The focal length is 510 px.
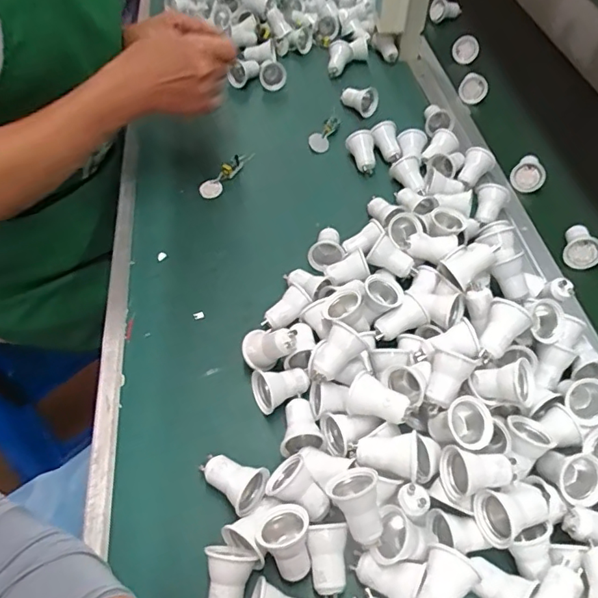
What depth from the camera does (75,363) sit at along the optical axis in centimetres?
73.8

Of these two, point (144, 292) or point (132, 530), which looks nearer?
point (132, 530)

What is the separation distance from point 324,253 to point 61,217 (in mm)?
299

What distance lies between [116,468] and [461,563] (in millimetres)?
243

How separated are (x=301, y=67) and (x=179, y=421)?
1.783ft

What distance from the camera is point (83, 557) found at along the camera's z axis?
11.71 inches

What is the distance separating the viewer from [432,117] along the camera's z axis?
620 mm

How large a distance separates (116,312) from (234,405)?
14.2 centimetres

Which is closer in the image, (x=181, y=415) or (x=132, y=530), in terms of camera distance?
(x=132, y=530)

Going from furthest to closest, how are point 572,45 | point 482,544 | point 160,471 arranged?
point 572,45, point 160,471, point 482,544

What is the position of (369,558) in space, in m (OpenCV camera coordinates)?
(0.044, 0.164, 0.322)

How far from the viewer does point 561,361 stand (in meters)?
0.407

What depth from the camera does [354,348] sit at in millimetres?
383

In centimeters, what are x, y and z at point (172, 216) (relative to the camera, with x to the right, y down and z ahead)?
(-13.4, -8.7, 54.1)

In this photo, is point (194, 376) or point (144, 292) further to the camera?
point (144, 292)

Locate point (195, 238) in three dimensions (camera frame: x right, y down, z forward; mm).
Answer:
(-106, -62, 521)

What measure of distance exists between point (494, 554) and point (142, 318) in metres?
0.333

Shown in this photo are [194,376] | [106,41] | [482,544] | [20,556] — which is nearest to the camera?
[20,556]

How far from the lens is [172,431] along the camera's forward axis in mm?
396

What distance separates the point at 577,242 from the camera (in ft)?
1.630

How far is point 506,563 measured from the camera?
332 mm

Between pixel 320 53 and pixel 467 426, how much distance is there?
59.3cm

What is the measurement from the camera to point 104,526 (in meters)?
0.353
